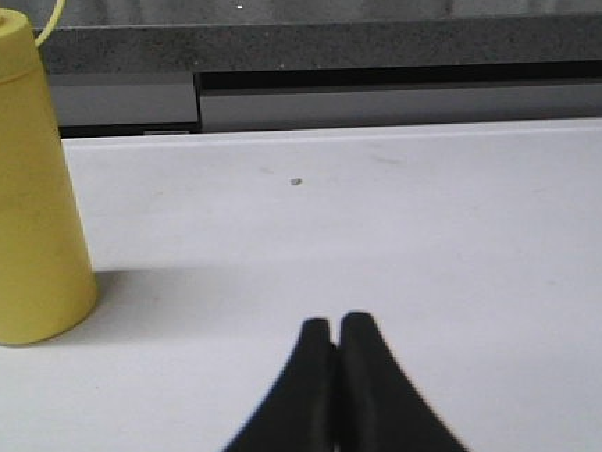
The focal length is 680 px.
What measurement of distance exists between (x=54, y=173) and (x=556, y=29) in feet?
1.298

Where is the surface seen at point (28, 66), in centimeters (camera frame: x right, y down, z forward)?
(-12.2, -7.2, 31.3)

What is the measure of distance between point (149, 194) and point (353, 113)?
19.2 centimetres

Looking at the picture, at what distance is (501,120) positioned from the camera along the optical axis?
0.592m

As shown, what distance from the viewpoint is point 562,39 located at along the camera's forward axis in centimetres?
53.3

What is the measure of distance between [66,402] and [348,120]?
1.129ft

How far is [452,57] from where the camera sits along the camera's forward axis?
0.542m

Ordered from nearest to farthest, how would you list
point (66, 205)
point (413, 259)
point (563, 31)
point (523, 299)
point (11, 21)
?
point (11, 21) → point (66, 205) → point (523, 299) → point (413, 259) → point (563, 31)

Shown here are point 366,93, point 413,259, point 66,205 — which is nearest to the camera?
point 66,205

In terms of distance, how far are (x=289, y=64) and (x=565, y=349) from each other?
1.019 ft

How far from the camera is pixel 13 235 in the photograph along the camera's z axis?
1.112 ft

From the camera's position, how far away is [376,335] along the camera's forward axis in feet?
0.346

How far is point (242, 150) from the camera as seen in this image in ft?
1.840

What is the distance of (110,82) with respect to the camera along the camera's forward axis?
574 mm

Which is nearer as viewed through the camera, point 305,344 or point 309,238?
point 305,344

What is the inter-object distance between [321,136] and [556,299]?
0.258m

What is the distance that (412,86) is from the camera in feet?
1.925

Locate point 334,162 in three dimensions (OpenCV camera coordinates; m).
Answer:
(0.026, -0.051, 0.538)

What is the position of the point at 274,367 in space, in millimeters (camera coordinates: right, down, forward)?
(-13, 71, 354)

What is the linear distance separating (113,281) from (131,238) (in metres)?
0.047

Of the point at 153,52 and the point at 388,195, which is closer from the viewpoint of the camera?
the point at 388,195

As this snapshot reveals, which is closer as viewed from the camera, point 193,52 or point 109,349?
point 109,349

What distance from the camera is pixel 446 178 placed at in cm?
50.6
